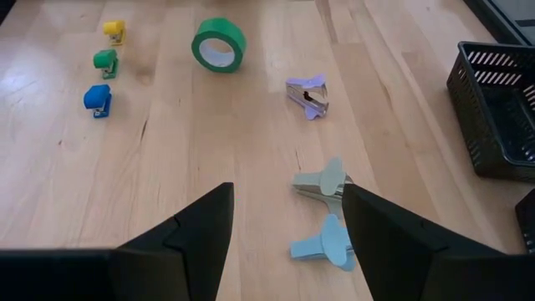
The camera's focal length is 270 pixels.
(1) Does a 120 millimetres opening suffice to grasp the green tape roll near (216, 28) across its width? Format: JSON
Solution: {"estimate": true}
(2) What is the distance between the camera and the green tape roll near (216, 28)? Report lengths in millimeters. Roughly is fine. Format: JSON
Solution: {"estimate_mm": 299}
